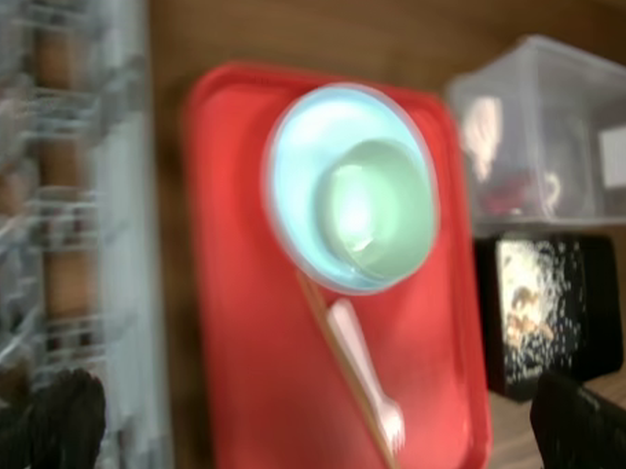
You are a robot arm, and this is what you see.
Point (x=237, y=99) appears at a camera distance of 36.1 cm.
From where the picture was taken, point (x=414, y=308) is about 44.3 cm away.
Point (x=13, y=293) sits 26.2 cm from the camera.
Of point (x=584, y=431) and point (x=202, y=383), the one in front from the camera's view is point (x=584, y=431).
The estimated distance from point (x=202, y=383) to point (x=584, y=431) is 29.1 cm.
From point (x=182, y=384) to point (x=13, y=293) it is 12.4 cm.
